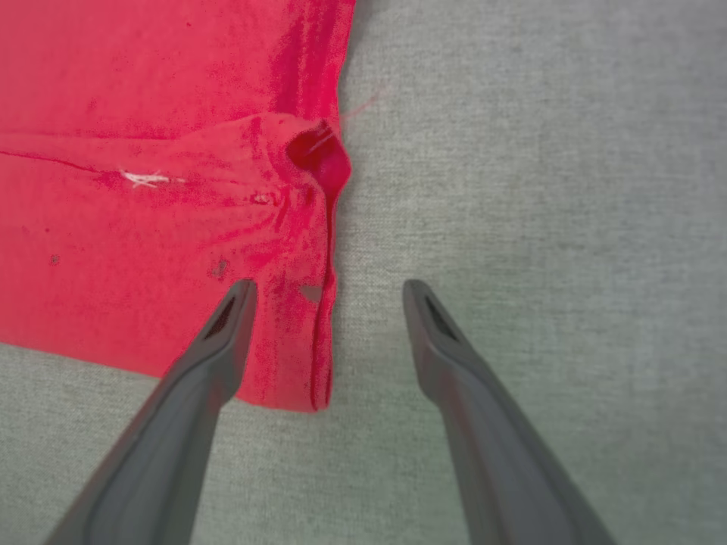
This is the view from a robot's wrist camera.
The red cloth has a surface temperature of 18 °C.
For this image, determine the depth of the garment at <31, 228>. In millimeters, please.
approximately 138 mm
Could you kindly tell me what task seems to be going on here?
The robot or hand-held gripper seems to be manipulating a piece of red cloth, perhaps to fold or straighten it.
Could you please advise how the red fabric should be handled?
Pinch it gently by an edge and lift it slowly so that the loose threads don't snag.
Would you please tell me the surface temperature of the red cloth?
18 °C
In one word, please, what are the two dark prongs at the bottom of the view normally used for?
Grasping
